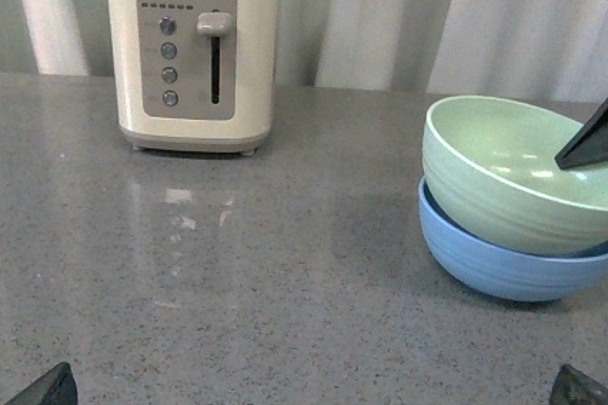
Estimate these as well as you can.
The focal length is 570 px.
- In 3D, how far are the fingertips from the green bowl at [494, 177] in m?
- Measured from the fingertips, the green bowl at [494, 177] is 0.249 m away.
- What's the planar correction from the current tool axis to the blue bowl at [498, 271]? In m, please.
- In the gripper frame, pointing the fingers straight at the blue bowl at [498, 271] calls for a shift of 0.138 m right and 0.104 m down.
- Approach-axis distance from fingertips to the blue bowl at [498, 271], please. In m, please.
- Only counting the approach direction, the blue bowl at [498, 271] is forward of the fingertip plane by 0.216 m.
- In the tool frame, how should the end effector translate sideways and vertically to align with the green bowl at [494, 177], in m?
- To center the green bowl at [494, 177] on the tool axis, the gripper moves 0.121 m right and 0.043 m down.
